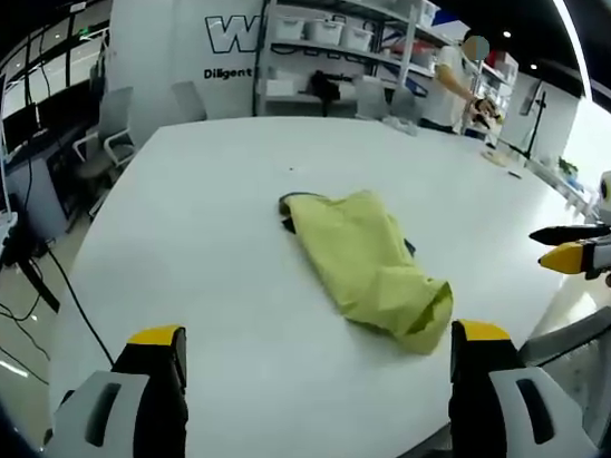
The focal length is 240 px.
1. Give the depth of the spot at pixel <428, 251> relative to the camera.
38.0 cm
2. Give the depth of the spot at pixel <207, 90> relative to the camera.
208.7 cm
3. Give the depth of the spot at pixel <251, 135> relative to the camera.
78.1 cm
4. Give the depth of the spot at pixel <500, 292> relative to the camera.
30.3 cm
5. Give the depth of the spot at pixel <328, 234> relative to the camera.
35.6 cm
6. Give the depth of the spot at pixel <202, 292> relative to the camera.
28.2 cm
